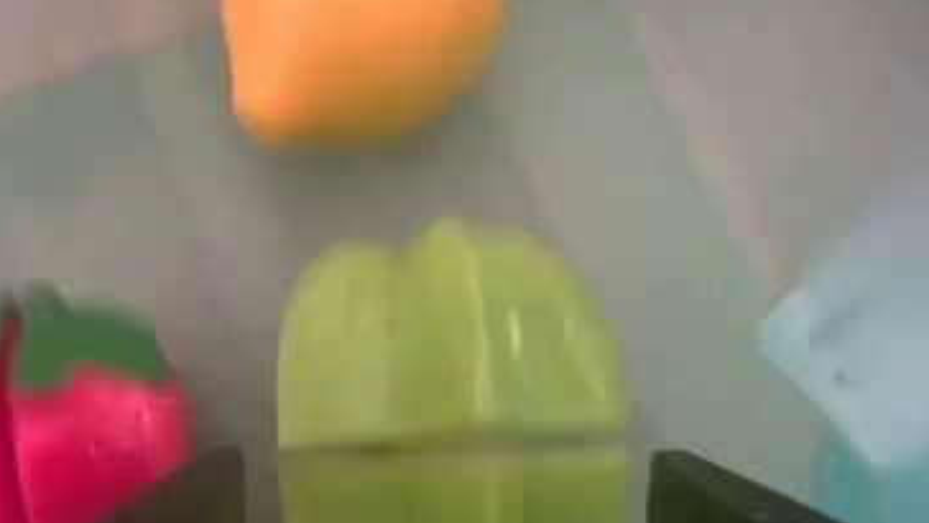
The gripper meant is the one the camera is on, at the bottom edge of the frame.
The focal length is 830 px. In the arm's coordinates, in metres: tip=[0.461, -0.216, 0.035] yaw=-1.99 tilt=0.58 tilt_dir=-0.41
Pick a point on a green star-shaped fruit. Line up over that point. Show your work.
Green star-shaped fruit: at (453, 486)
Where the gripper would land: (438, 501)
Gap right in the image ≈ 0.001 m
Gap up in the image ≈ 0.002 m
Image right, in the arm's axes = (cos(yaw), sin(yaw)) = (cos(-1.99), sin(-1.99)) = (-0.407, -0.913)
Image up, in the arm's axes = (-sin(yaw), cos(yaw)) = (0.913, -0.407)
Move = gap right · image right + gap up · image up = 0.001 · (-0.407, -0.913) + 0.002 · (0.913, -0.407) = (0.001, -0.002) m
Target = tip + move = (0.461, -0.216) + (0.001, -0.002) = (0.462, -0.218) m
Length of the move = √(0.001² + (-0.002)²) = 0.002 m
Lined up before moving (within 0.02 m)? 0.002 < 0.02, so yes
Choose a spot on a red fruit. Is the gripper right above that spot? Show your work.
Red fruit: at (29, 463)
Where the gripper would land: (438, 501)
Gap right in the image ≈ -0.052 m
Gap up in the image ≈ 0.004 m
Image right, in the arm's axes = (cos(yaw), sin(yaw)) = (cos(-1.99), sin(-1.99)) = (-0.407, -0.913)
Image up, in the arm's axes = (-sin(yaw), cos(yaw)) = (0.913, -0.407)
Move = gap right · image right + gap up · image up = -0.052 · (-0.407, -0.913) + 0.004 · (0.913, -0.407) = (0.025, 0.046) m
Target = tip + move = (0.461, -0.216) + (0.025, 0.046) = (0.486, -0.170) m
Length of the move = √(0.025² + 0.046²) = 0.052 m
Lined up (within 0.02 m)? 0.052 ≥ 0.02, so no
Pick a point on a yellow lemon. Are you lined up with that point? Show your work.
Yellow lemon: at (361, 14)
Where the gripper would land: (438, 501)
Gap right in the image ≈ -0.010 m
Gap up in the image ≈ 0.070 m
Image right, in the arm's axes = (cos(yaw), sin(yaw)) = (cos(-1.99), sin(-1.99)) = (-0.407, -0.913)
Image up, in the arm's axes = (-sin(yaw), cos(yaw)) = (0.913, -0.407)
Move = gap right · image right + gap up · image up = -0.010 · (-0.407, -0.913) + 0.070 · (0.913, -0.407) = (0.068, -0.019) m
Target = tip + move = (0.461, -0.216) + (0.068, -0.019) = (0.529, -0.235) m
Length of the move = √(0.068² + (-0.019)²) = 0.071 m
Lined up (within 0.02 m)? 0.071 ≥ 0.02, so no
